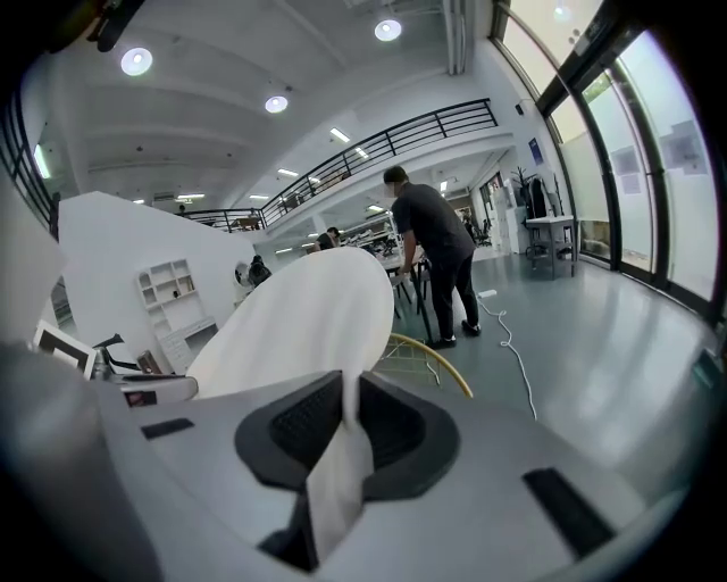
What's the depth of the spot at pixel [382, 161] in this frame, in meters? 3.187
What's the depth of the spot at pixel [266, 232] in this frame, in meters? 5.052
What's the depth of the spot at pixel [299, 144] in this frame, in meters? 3.798
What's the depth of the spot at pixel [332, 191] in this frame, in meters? 3.841
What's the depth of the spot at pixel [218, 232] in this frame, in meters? 2.792
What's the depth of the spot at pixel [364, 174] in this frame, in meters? 3.434
